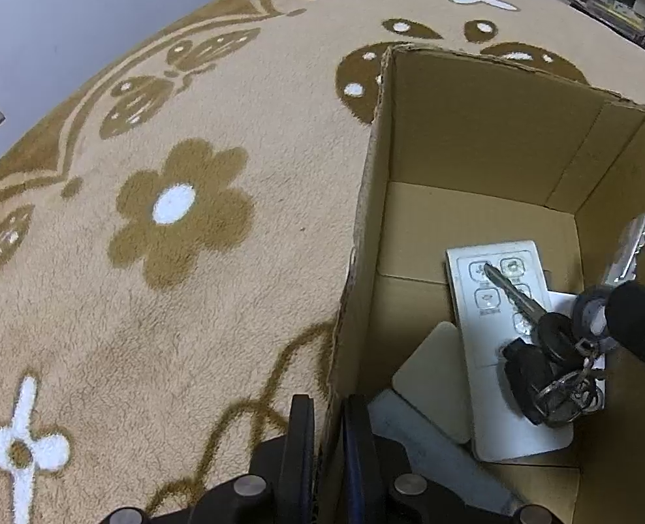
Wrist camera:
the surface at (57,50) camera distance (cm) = 84.1
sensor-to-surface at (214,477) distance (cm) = 18.6
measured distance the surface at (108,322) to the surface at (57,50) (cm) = 107.9
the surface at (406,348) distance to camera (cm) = 20.9
